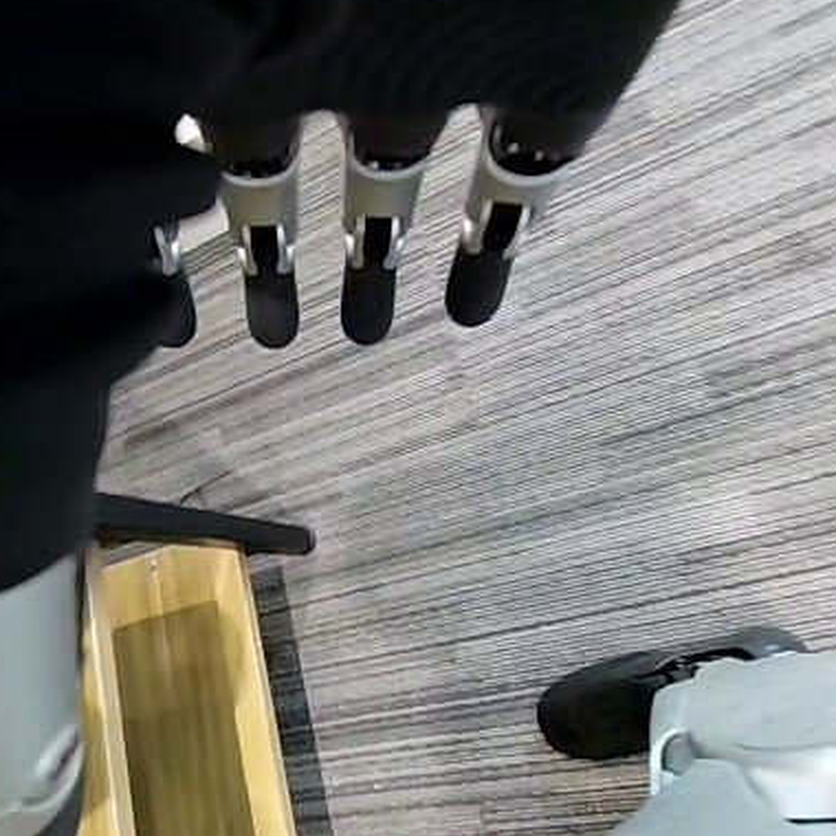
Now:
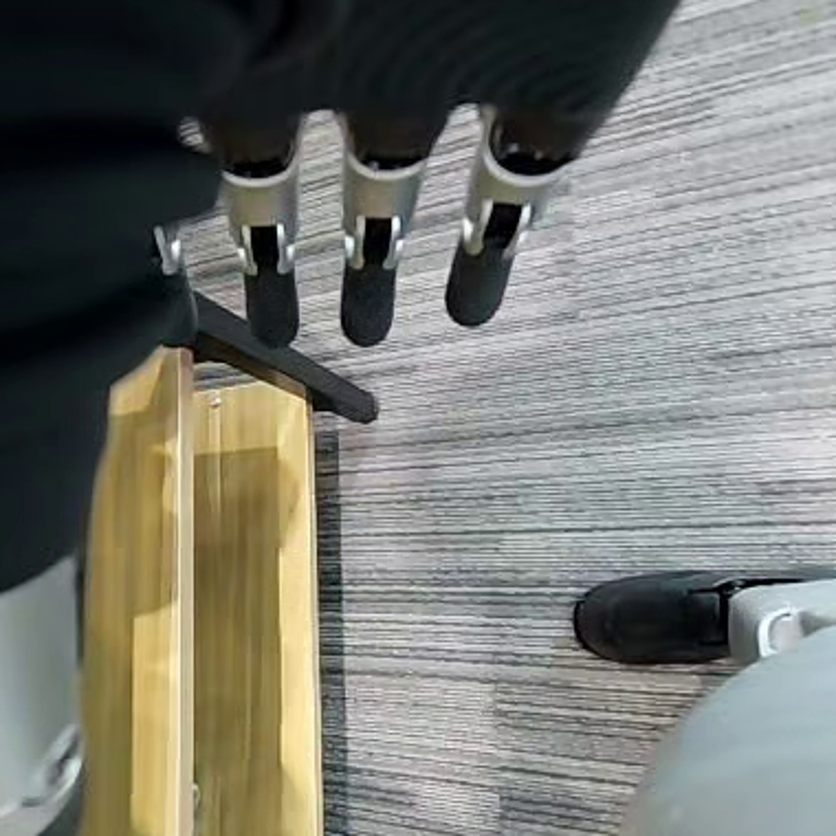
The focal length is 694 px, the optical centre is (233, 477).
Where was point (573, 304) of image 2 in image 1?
[471, 413]
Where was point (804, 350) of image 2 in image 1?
[686, 422]
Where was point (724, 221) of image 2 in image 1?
[587, 318]
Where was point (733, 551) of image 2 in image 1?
[673, 625]
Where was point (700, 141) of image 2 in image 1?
[549, 253]
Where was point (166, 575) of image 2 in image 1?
[98, 768]
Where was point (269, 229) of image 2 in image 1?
on the gripper
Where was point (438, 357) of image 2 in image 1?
[360, 481]
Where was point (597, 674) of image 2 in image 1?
[576, 775]
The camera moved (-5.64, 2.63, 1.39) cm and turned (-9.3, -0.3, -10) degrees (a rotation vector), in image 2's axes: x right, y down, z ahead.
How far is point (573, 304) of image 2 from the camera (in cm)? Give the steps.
Match in image 1: (471, 413)
Lens distortion: small
With the camera's turn undone = (471, 413) rotated by (9.3, 0.3, 10) degrees = (498, 341)
Parallax in x = 498 - 573 = -75 px
Pixels from centre = 498 - 233 = 265 px
Depth = (focal length · move right - pixels from centre · move ahead) / parallax = (694 · (-5.64) - 265 · 1.39) / (-75) = (-3914.16 - 368.35) / (-75) = -4282.51 / (-75) = 57.1 cm
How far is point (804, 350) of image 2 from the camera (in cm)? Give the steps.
Match in image 1: (686, 422)
Lens distortion: small
With the camera's turn undone = (686, 422) rotated by (9.3, 0.3, 10) degrees = (712, 389)
Parallax in x = 712 - 804 = -92 px
Pixels from centre = 712 - 233 = 479 px
Depth = (focal length · move right - pixels from centre · move ahead) / parallax = (694 · (-5.64) - 479 · 1.39) / (-92) = (-3914.16 - 665.81) / (-92) = -4579.97 / (-92) = 49.8 cm
